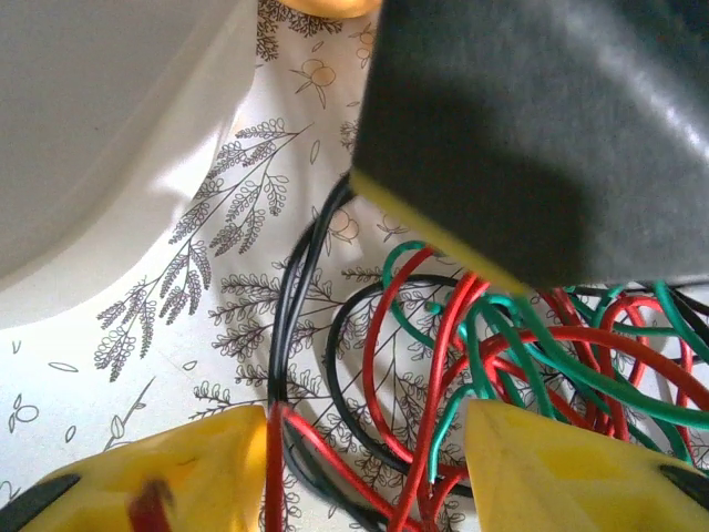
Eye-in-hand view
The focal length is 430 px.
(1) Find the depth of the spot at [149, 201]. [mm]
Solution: 146
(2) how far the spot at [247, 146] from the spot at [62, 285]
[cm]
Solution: 7.7
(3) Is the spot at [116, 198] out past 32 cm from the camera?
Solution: No
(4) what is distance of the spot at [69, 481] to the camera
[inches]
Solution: 2.5
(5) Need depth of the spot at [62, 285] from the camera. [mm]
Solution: 133
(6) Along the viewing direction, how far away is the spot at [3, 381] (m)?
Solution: 0.123
